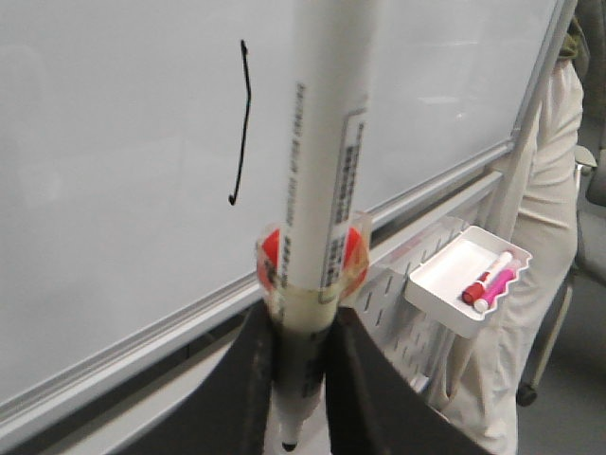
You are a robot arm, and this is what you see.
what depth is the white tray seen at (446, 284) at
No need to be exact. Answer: ~523 mm
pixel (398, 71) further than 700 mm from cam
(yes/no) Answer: no
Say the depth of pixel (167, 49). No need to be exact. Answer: ~163 mm
